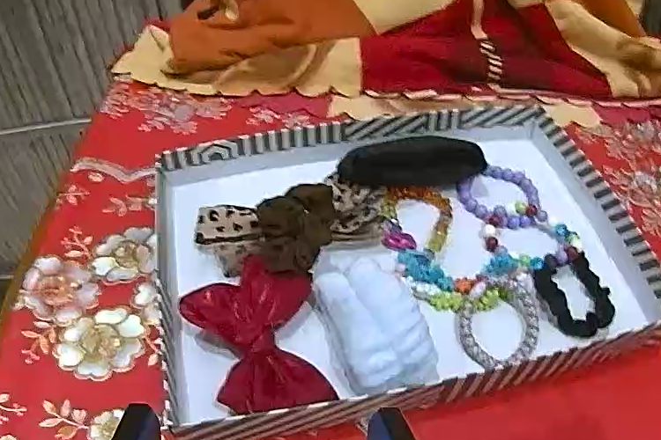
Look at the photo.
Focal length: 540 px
From the camera's viewpoint, should the black scrunchie at column 544, row 279 be moved right or left to close the sideways gap to the white fluffy scrunchie at column 373, row 319?
=> Left.
Does moving the black scrunchie at column 544, row 279 to the image centre require decreasing its x-coordinate?
=> Yes.
In this photo, which way should my eyes move to go from the white fluffy scrunchie at column 373, row 319 to the red bow, left or right?
=> Left.
